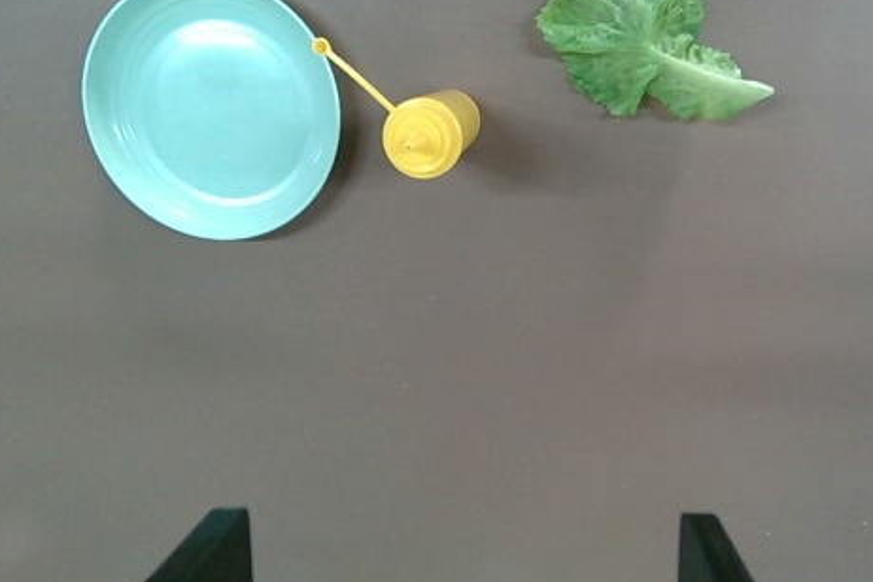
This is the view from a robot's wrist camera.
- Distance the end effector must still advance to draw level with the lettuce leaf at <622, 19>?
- 15.3 in.
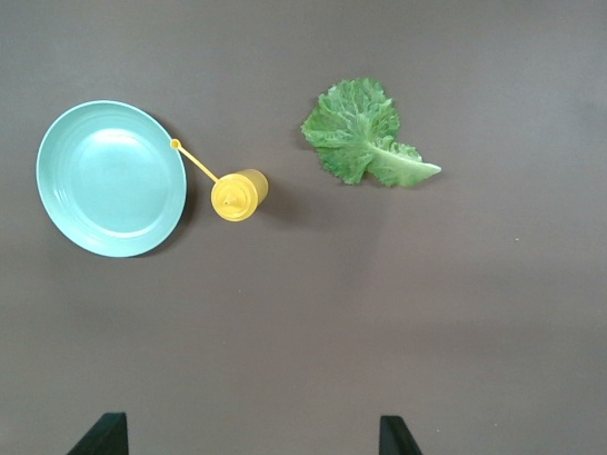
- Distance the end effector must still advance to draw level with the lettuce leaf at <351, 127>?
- 15.3 in.
